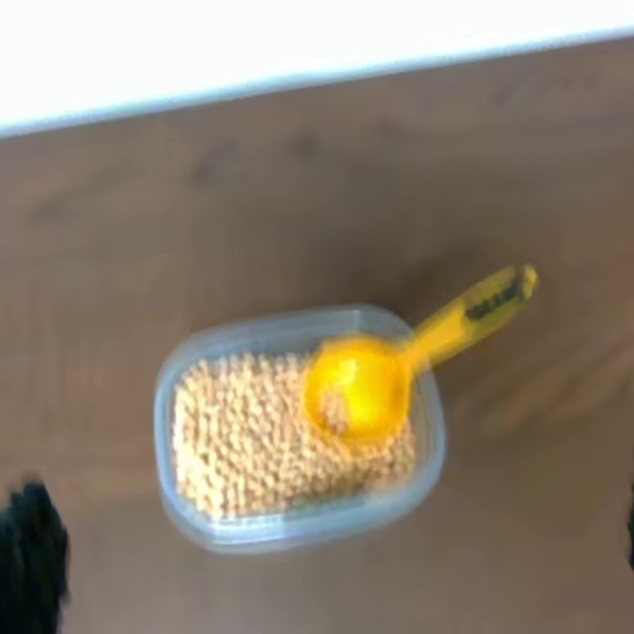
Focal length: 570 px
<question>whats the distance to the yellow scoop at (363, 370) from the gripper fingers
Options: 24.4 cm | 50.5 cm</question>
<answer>24.4 cm</answer>
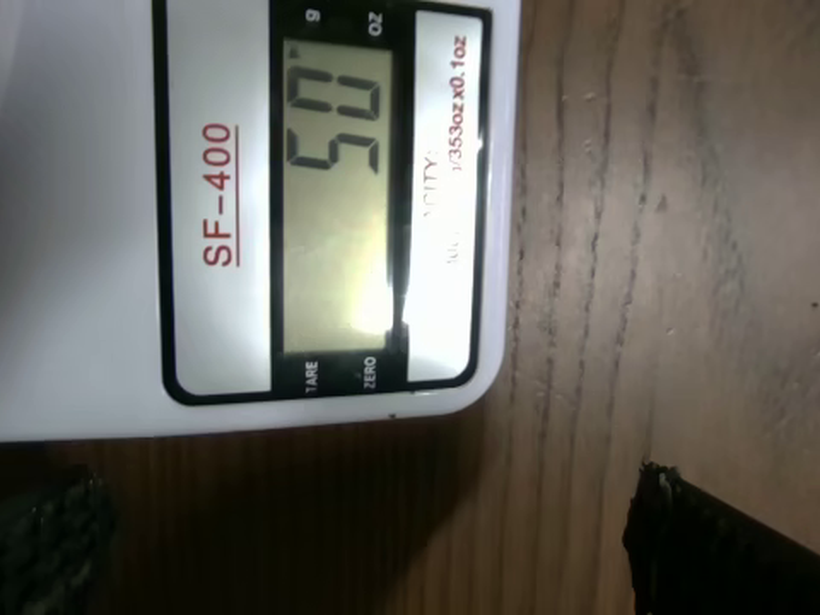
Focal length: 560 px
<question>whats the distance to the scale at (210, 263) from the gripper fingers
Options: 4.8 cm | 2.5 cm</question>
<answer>4.8 cm</answer>
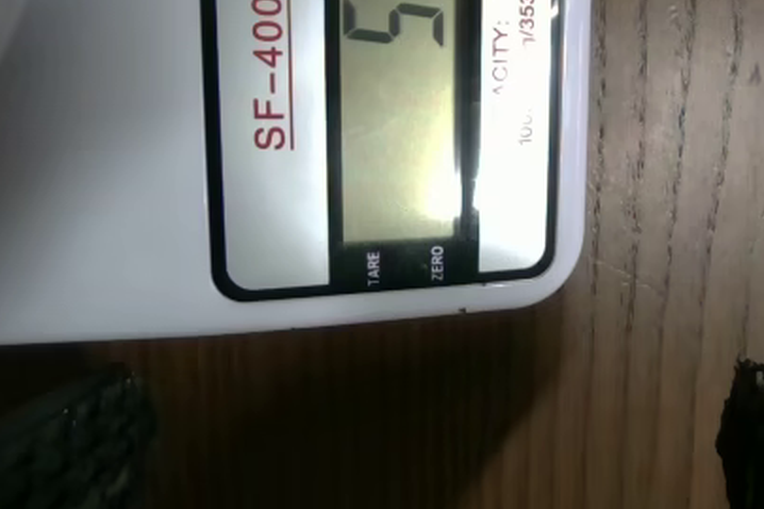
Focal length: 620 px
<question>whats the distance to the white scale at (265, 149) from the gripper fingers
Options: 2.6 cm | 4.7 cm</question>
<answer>4.7 cm</answer>
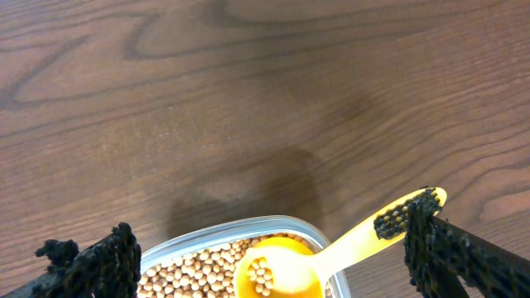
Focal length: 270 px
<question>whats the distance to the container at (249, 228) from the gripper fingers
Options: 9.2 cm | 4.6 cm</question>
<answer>9.2 cm</answer>
